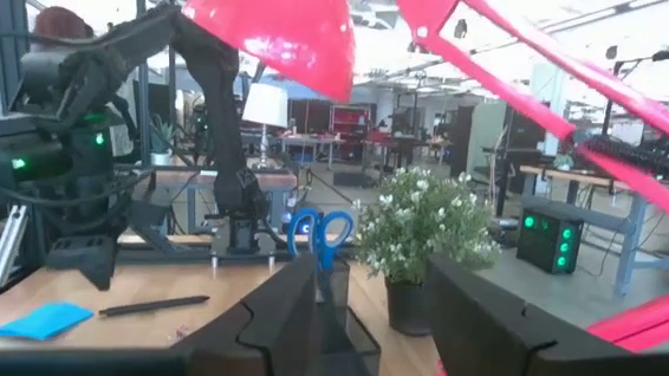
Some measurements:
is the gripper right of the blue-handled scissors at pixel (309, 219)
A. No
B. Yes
B.
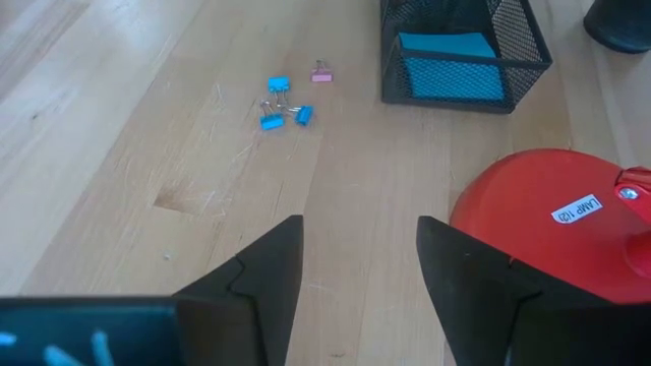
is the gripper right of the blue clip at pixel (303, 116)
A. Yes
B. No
A.
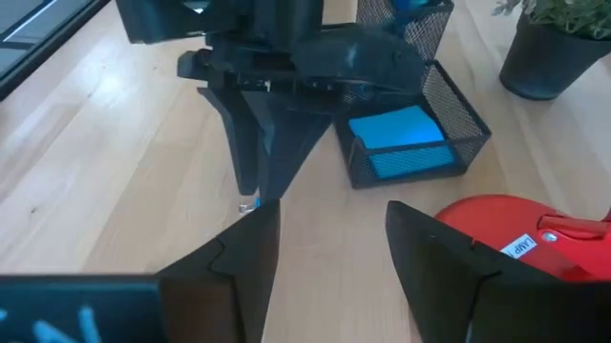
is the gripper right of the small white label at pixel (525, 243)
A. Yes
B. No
B.
